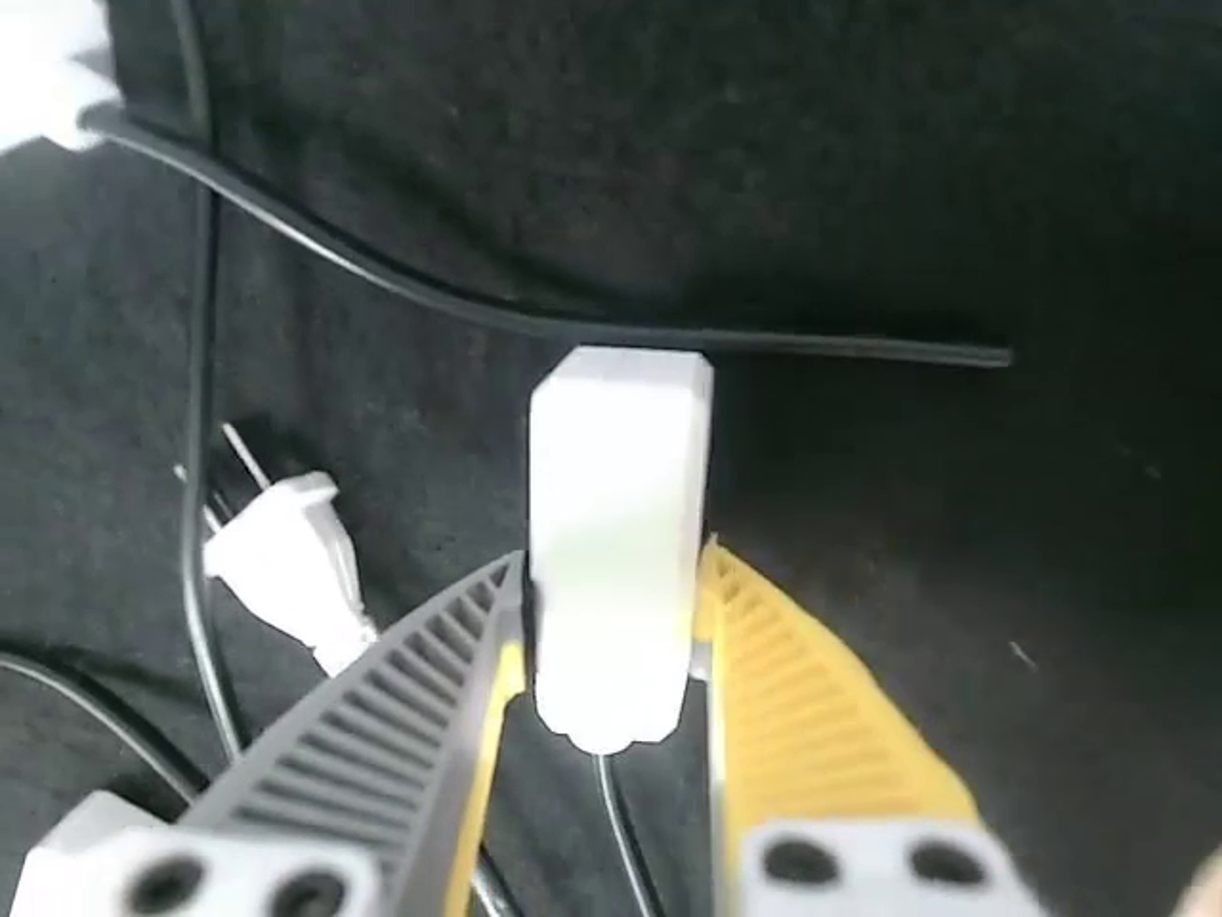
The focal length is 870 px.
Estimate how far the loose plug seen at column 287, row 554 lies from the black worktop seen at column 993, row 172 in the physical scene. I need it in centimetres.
12.0 centimetres

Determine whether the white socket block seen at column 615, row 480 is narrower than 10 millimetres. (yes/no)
no

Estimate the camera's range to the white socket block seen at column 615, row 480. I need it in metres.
0.109 metres

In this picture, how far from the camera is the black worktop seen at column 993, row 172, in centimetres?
11.5 centimetres

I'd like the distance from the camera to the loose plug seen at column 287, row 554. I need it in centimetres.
14.4 centimetres

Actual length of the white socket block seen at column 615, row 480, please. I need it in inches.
2.2 inches

